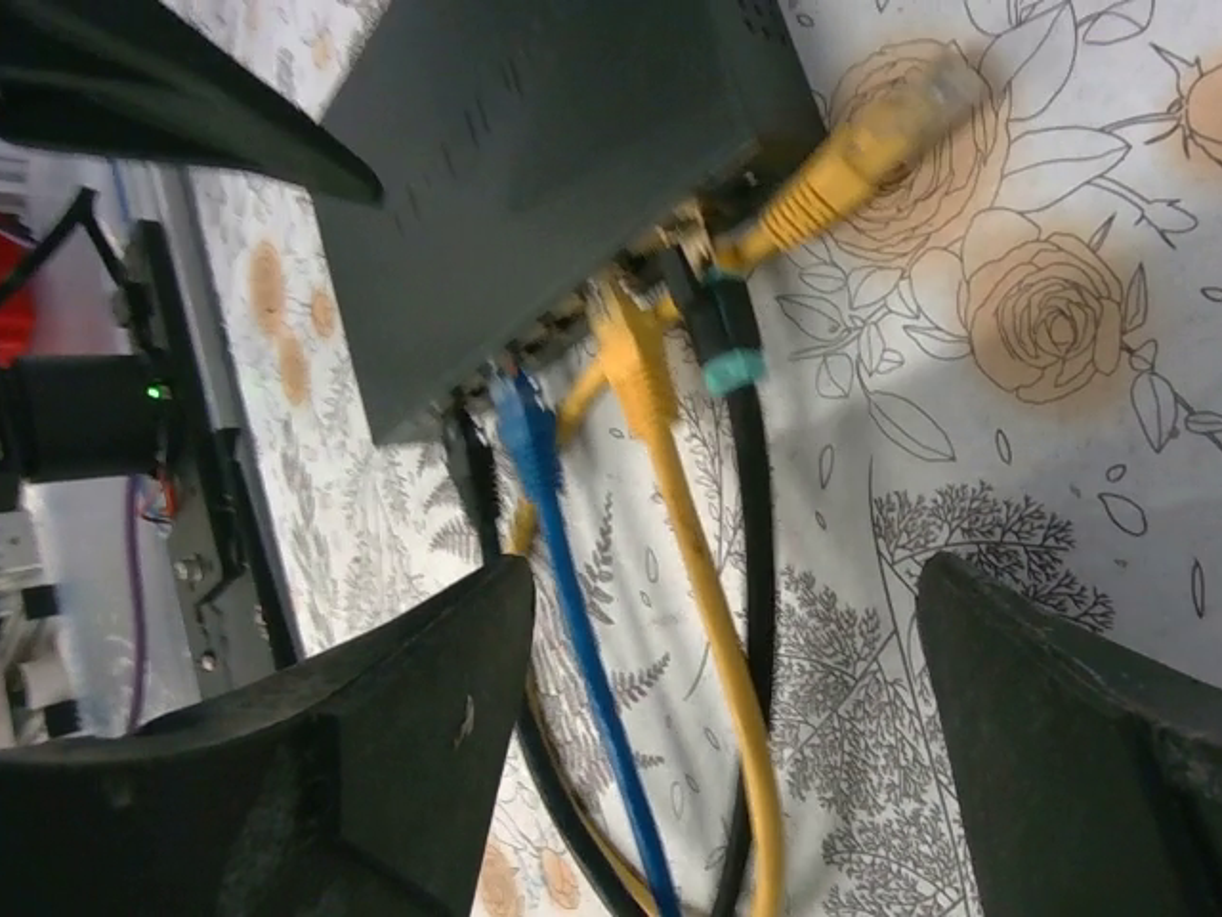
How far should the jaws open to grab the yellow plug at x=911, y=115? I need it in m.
0.013 m, roughly.
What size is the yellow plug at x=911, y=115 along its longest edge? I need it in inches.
I make the yellow plug at x=911, y=115 about 2.2 in.
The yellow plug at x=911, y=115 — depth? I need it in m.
The yellow plug at x=911, y=115 sits about 0.138 m away.
